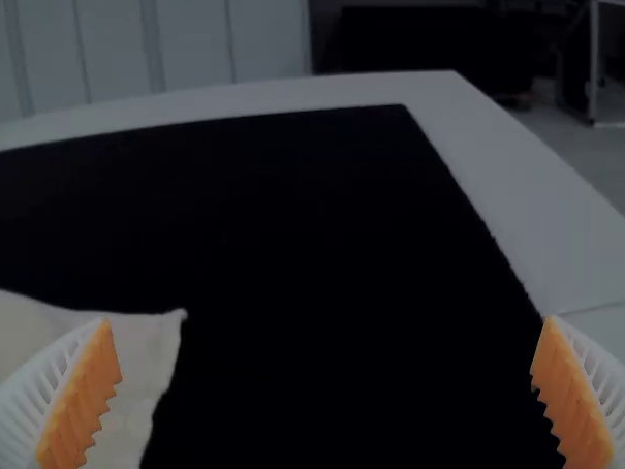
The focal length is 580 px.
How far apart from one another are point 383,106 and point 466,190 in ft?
0.981

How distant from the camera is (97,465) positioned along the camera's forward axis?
301 mm

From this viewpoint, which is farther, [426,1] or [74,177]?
[426,1]

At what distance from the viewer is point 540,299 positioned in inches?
17.35

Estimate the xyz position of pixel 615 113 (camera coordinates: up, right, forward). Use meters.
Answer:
(0.803, 1.973, 3.155)

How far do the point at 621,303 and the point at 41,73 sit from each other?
3.804 meters

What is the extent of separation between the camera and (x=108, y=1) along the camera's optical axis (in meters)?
3.172

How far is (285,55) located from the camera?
351.5cm

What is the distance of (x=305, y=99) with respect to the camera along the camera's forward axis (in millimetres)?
952

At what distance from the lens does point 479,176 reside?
2.144ft

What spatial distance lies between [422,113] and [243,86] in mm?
380

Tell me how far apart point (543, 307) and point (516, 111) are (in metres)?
3.054

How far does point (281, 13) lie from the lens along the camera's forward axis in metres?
3.356

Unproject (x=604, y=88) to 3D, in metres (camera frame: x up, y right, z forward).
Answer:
(1.122, 2.216, 3.666)

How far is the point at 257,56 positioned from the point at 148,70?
72.5 cm

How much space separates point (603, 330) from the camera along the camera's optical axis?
0.396 metres

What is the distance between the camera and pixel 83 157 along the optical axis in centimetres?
76.5

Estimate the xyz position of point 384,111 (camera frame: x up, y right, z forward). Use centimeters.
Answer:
(18.9, 11.0, 85.2)

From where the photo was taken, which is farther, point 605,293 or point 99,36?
point 99,36

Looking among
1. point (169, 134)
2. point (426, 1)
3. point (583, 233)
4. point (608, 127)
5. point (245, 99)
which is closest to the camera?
point (583, 233)

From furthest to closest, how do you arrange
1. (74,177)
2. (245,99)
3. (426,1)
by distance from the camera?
(426,1) → (245,99) → (74,177)

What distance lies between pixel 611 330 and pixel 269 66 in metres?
3.397

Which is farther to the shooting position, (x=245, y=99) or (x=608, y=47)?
(x=608, y=47)
